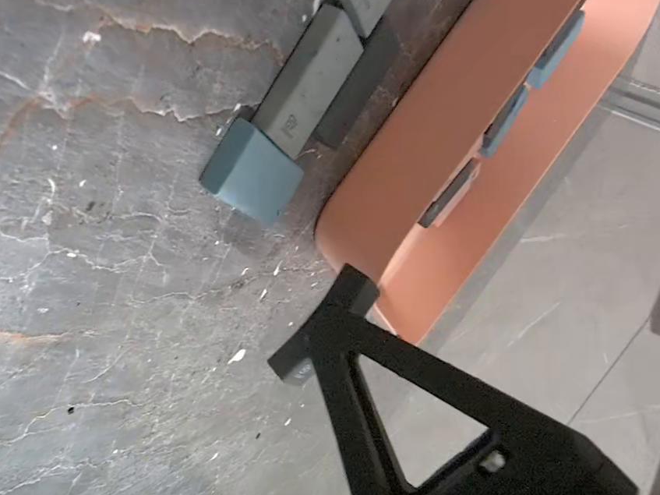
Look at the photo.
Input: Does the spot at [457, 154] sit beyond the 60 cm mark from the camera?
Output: No
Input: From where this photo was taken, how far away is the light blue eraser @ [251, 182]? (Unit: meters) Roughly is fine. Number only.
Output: 0.18
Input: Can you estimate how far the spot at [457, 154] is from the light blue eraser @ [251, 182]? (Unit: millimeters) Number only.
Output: 103
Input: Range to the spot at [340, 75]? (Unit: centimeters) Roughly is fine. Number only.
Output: 19
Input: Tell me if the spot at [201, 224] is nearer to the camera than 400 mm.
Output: Yes
